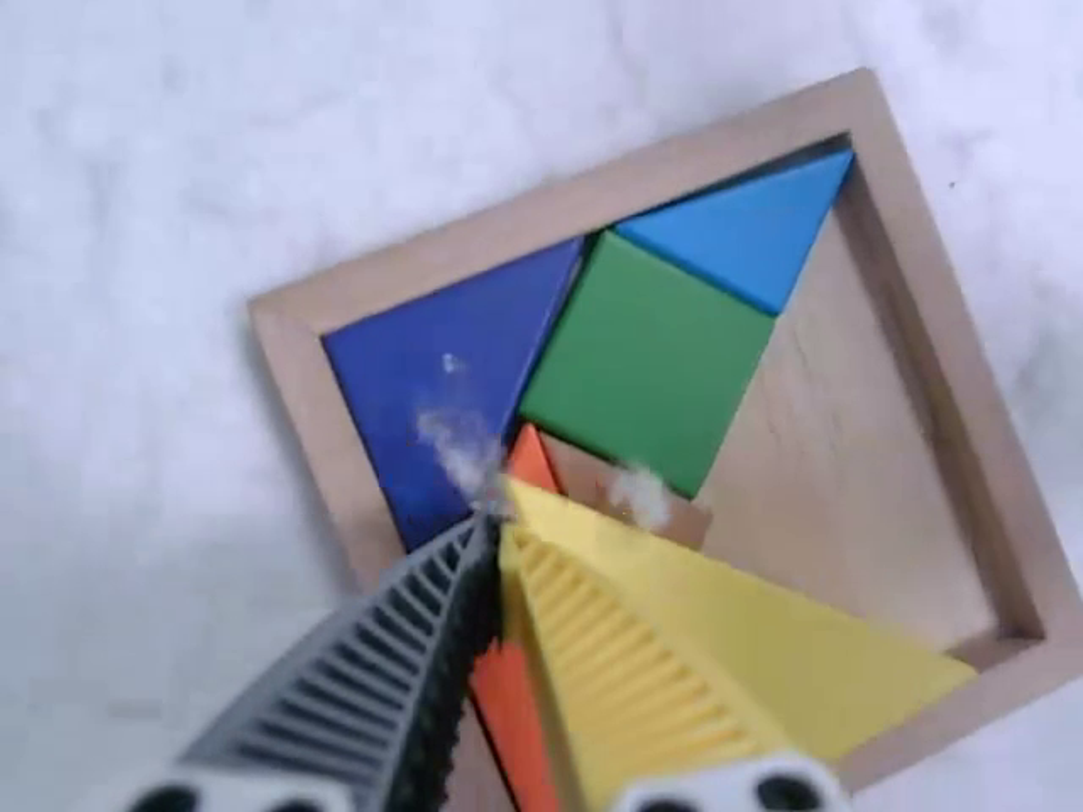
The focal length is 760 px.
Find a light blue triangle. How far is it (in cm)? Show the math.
Location: (747, 235)
Edge pixels: (732, 186), (772, 314)
Size in the image = sqrt((772 - 732)^2 + (314 - 186)^2) = 134 px
True size ≈ 2.4 cm
Depth = focal length * true size / size in the image = 760 * 2.4 / 134 = 13.6 cm
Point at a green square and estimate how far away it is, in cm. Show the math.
Location: (645, 371)
Edge pixels: (604, 456), (691, 276)
Size in the image = sqrt((691 - 604)^2 + (456 - 276)^2) = 200 px
True size ≈ 3.5 cm
Depth = focal length * true size / size in the image = 760 * 3.5 / 200 = 13.3 cm
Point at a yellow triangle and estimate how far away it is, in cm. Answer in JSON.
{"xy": [840, 677], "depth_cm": 13.3}
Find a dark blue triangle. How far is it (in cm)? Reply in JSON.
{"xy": [452, 354], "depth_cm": 13.1}
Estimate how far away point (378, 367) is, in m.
0.130
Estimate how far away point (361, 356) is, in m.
0.129
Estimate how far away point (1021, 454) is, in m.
0.144
